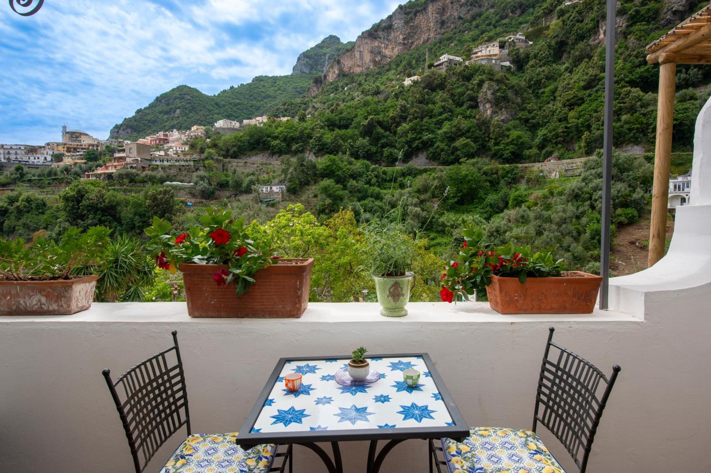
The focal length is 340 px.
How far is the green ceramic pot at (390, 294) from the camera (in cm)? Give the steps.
Edge pixels: (393, 276), (393, 317)
True size ~ 15.6 cm
Size in the image = 317 - 276 = 41 px
Distance from the camera = focal length * true size / size in the image = 340 * 15.6 / 41 = 129.4 cm
